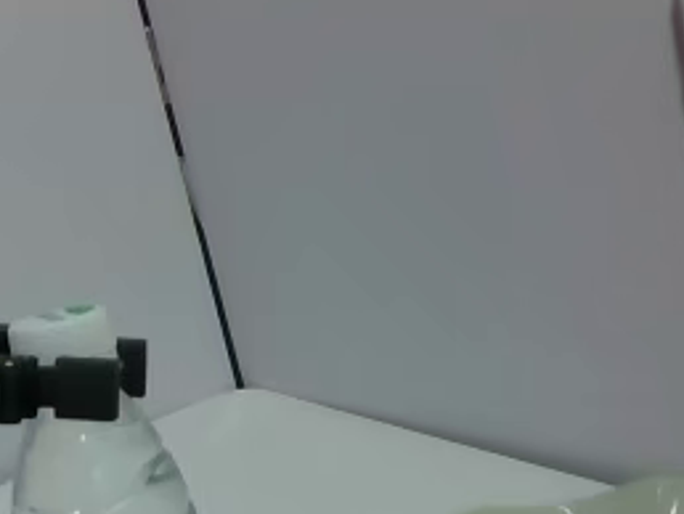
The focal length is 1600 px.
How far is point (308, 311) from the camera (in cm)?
91.8
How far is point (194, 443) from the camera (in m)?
0.938
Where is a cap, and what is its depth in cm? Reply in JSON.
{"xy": [70, 332], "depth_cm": 47.2}
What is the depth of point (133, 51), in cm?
94.2
